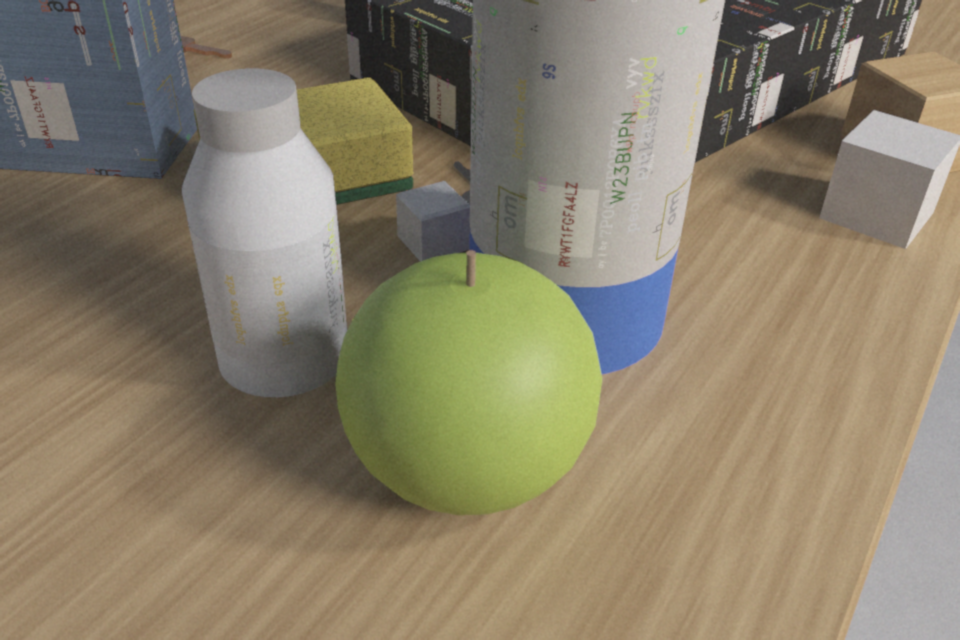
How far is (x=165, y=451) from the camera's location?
0.294 metres

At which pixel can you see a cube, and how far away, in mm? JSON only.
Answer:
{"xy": [889, 177], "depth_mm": 385}

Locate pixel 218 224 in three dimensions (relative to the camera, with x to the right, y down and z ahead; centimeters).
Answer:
(-7.8, -2.9, 27.3)

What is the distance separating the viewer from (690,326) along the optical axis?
13.79 inches

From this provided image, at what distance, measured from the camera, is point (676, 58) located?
0.847ft

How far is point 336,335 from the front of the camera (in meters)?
0.316

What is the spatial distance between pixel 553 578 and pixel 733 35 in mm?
300

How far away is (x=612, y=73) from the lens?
0.837 ft

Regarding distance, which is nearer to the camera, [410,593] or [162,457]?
[410,593]

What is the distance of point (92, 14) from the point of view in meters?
0.381

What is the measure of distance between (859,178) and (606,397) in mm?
166

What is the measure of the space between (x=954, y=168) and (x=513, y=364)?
1.055ft

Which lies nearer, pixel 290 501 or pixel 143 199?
pixel 290 501

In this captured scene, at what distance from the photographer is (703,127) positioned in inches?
17.32

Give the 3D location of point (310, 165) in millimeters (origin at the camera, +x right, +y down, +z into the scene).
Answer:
(-52, -47, 280)

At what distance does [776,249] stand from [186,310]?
0.247 m

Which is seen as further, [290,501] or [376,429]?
[290,501]

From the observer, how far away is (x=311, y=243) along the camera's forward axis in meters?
0.285
